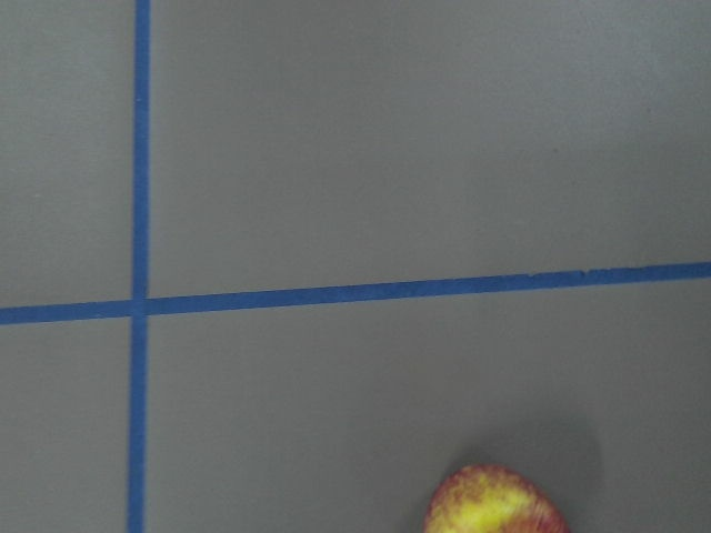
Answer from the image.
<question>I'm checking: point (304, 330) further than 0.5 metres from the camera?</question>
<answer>no</answer>
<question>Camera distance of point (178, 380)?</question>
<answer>approximately 0.300 metres</answer>
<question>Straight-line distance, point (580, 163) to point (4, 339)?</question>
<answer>approximately 0.363 metres</answer>
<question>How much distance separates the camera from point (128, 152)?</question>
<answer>approximately 0.320 metres</answer>
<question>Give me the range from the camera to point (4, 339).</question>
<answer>approximately 0.303 metres</answer>
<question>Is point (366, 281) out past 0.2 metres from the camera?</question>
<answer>yes</answer>
